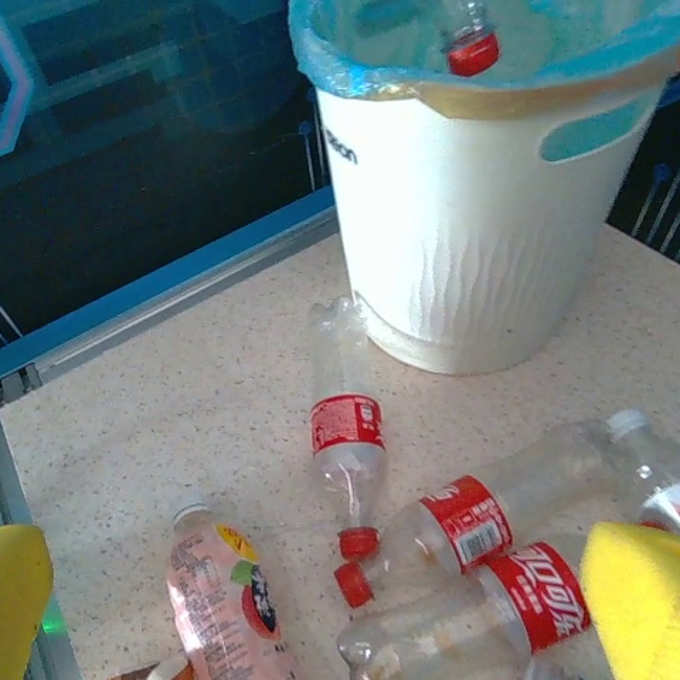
<question>Suppose two grippers wait at opposite side edges of the image. Which one, right or left, has the longer reach to the bin at (478, 184)?</question>
<answer>Left.</answer>
<question>Is the pixel column number of the pink bottle at (225, 619) lower than that of the image's centre column?</question>
<answer>Yes.</answer>
